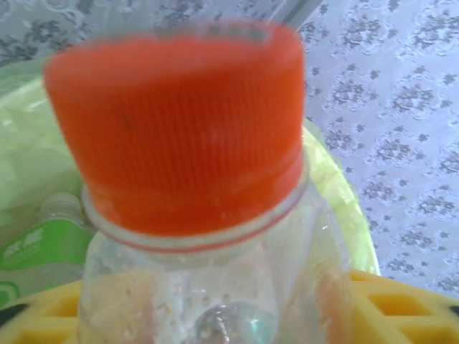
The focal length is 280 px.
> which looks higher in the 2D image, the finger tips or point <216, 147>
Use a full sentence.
In the 2D image, point <216, 147> appears higher than the finger tips.
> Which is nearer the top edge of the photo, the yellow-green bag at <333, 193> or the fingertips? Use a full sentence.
The yellow-green bag at <333, 193> is nearer the top of the photo than the fingertips.
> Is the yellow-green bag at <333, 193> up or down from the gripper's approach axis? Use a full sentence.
In the gripper's frame, pointing straight at the yellow-green bag at <333, 193> requires the gripper to move down.
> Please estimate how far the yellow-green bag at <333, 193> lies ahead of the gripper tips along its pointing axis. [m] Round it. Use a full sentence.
The approach depth from the fingertips to the yellow-green bag at <333, 193> is about 0.13 m.
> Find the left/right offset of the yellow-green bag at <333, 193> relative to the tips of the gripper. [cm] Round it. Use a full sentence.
The left-right offset of the yellow-green bag at <333, 193> with respect to the end effector is 8 cm to the right.
